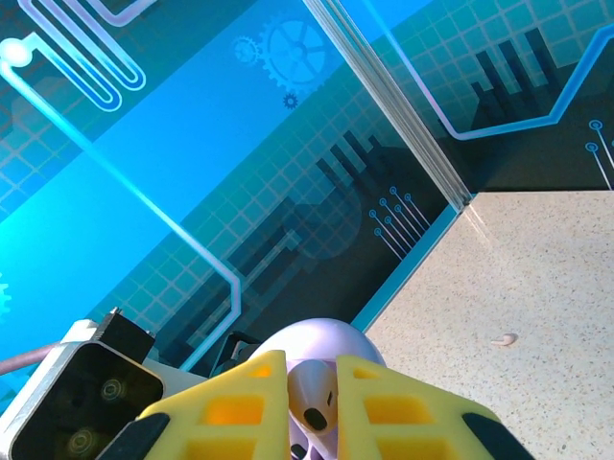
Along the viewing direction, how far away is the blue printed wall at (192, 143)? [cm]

~68.0 centimeters

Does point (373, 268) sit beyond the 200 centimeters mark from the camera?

No

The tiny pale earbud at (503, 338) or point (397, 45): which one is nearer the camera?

The tiny pale earbud at (503, 338)

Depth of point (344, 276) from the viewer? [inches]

~32.4 inches

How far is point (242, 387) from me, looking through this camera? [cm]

~7.3 centimeters

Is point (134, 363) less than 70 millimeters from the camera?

No

